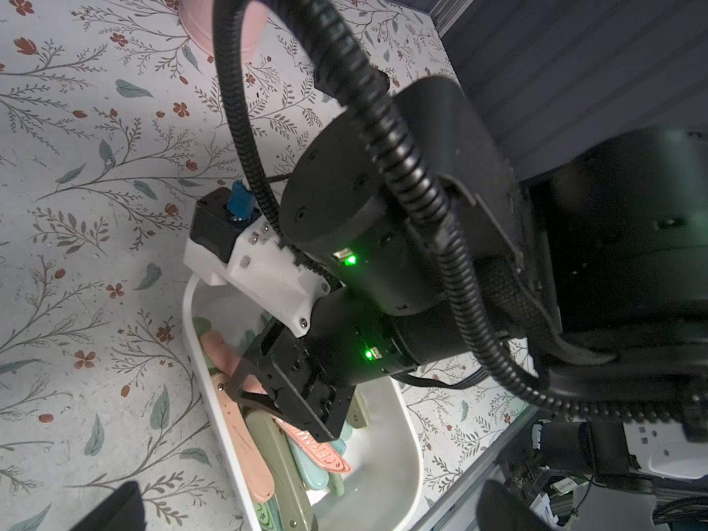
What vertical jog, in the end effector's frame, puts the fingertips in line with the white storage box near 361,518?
down 20.8 centimetres
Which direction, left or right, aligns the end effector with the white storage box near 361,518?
right
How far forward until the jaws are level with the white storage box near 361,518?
12.8 centimetres
